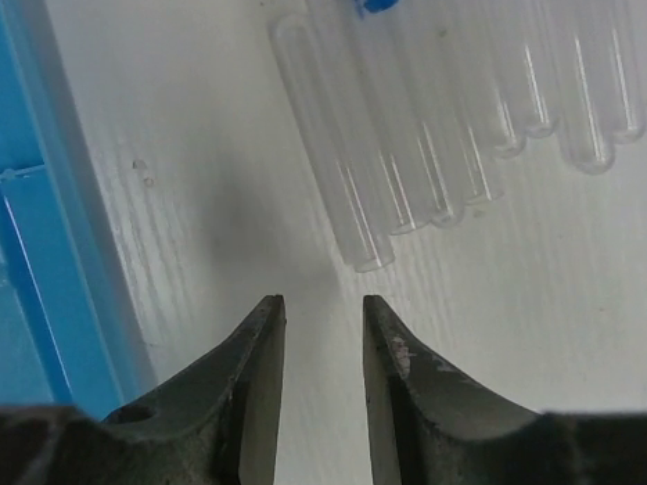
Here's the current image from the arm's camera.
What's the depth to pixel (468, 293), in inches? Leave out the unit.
7.0

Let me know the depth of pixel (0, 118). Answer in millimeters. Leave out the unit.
141

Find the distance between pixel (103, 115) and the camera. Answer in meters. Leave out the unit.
0.150

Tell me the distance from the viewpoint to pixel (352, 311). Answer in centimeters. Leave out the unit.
17.1

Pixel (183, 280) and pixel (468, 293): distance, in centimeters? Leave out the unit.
9.1

